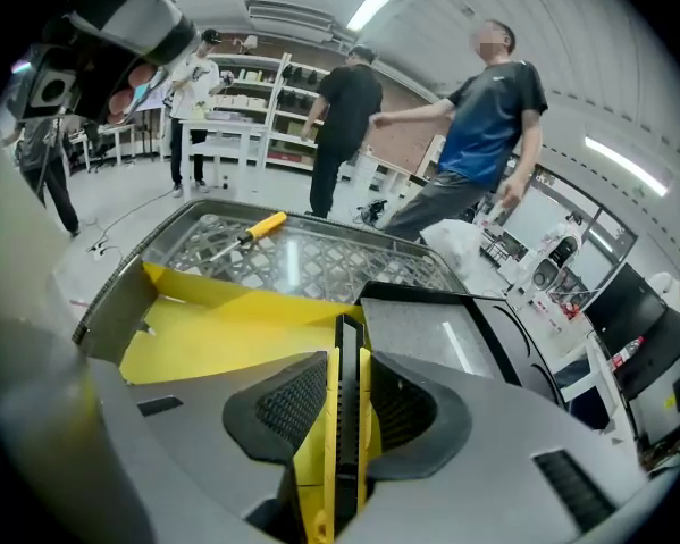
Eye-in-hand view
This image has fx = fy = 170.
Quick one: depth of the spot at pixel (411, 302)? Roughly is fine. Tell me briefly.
I'd estimate 6 inches.
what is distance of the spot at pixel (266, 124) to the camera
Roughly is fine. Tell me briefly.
86 inches, roughly.
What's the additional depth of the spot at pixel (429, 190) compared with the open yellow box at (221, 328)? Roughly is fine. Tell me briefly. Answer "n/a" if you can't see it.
Something like 18 inches.
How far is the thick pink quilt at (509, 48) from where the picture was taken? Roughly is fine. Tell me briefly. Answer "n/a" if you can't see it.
n/a
